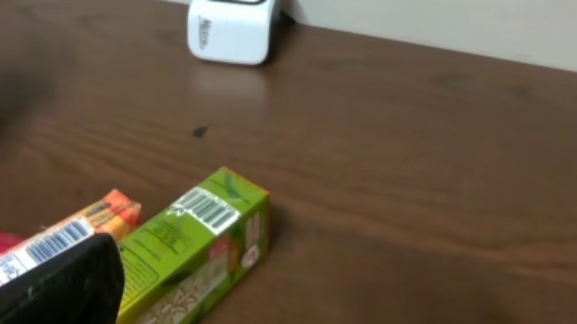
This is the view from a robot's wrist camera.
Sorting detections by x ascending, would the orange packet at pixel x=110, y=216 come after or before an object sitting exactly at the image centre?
before
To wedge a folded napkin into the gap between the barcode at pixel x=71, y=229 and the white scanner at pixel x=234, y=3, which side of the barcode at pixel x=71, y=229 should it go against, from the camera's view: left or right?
right
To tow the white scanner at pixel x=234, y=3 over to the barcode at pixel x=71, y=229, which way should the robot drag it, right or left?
left
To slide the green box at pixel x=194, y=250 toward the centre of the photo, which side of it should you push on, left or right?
left
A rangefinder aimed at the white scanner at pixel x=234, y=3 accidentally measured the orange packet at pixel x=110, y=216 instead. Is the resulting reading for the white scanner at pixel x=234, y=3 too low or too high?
too low
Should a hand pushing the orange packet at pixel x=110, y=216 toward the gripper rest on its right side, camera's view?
no
